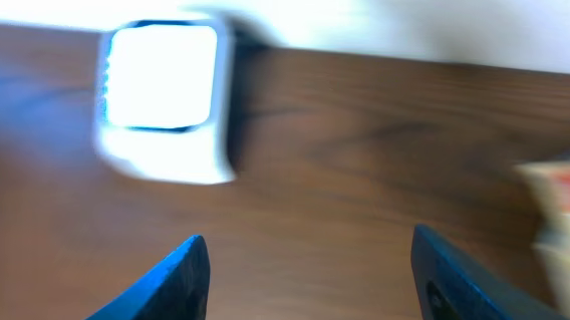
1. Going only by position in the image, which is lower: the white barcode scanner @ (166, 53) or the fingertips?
The fingertips
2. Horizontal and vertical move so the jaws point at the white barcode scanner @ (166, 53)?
Left 110mm and up 27mm
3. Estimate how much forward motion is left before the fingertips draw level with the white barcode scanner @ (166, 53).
192mm
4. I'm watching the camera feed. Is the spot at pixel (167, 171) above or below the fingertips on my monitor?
Above
